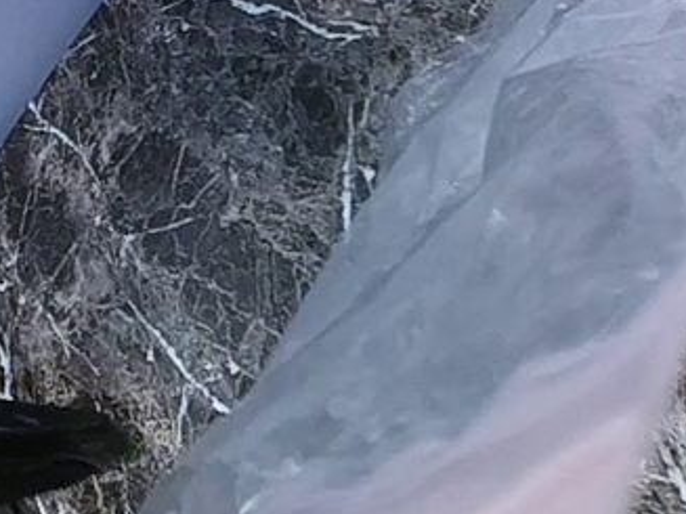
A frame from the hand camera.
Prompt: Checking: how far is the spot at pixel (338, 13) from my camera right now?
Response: It's 44.7 centimeters away.

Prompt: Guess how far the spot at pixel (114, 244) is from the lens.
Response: Its depth is about 50.5 centimeters.

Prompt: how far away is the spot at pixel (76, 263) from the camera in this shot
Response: Looks like 52.3 centimeters.

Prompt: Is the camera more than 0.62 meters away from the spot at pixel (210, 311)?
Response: no

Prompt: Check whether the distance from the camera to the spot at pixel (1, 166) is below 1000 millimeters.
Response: yes

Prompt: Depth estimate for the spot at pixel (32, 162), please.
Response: About 59.1 centimeters from the camera.

